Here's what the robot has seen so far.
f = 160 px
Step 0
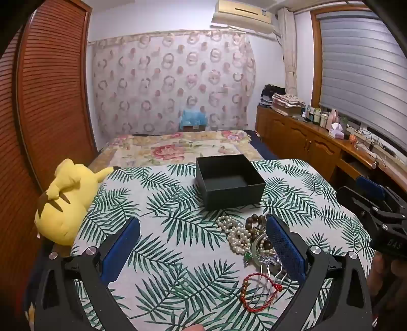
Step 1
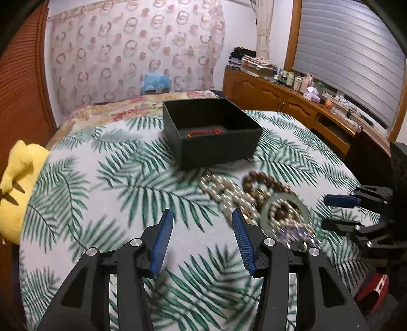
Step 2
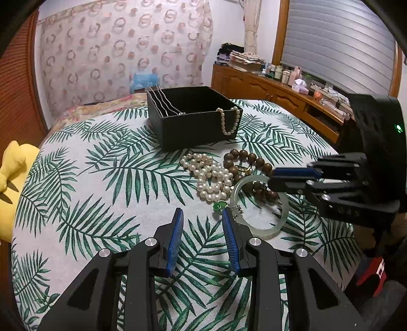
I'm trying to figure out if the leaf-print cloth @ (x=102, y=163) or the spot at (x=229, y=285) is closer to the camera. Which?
The spot at (x=229, y=285)
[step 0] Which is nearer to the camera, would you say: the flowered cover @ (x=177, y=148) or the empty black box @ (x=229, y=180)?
The empty black box
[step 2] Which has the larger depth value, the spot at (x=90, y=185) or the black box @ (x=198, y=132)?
The black box @ (x=198, y=132)
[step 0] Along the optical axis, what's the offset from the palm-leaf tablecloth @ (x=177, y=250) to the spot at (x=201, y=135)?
Roughly 1.248 m
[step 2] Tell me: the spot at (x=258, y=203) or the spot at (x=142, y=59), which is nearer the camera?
The spot at (x=258, y=203)
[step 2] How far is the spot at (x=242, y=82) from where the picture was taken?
Roughly 1.559 m
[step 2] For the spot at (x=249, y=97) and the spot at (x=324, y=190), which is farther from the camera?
The spot at (x=249, y=97)
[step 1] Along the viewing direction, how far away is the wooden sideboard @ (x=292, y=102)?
Roughly 1.144 m
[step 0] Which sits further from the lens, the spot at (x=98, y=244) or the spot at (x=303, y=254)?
The spot at (x=98, y=244)
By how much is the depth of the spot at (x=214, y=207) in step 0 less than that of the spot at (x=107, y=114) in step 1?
0.672 m
